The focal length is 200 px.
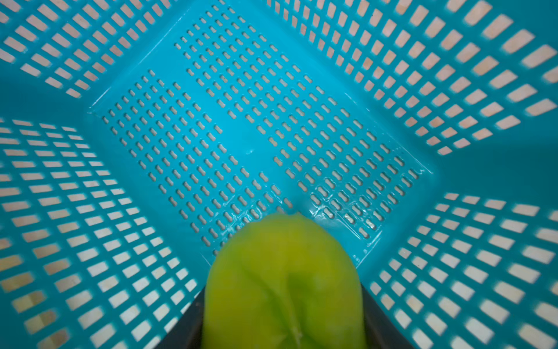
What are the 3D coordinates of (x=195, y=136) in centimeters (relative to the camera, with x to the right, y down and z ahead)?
(-8.2, -2.6, 18.5)

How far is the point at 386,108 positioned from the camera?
0.537 feet

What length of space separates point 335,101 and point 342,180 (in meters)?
0.068

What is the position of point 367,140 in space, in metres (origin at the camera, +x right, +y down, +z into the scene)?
(0.075, -0.021, 0.172)

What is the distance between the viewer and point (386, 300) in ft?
0.482

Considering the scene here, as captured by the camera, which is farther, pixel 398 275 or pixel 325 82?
pixel 325 82

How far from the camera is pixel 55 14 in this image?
0.496 ft

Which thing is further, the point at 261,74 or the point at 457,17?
the point at 261,74

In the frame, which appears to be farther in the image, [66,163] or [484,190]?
[66,163]

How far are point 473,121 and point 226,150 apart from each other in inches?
7.09

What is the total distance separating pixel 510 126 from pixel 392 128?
6.9 cm

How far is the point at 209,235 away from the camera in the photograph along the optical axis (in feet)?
0.559

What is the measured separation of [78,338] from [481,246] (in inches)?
8.75

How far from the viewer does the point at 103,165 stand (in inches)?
7.07

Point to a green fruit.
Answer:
[283,272]

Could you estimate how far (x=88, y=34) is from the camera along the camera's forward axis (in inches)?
6.36

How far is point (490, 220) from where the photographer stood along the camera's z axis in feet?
0.399

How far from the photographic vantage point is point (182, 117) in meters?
0.188
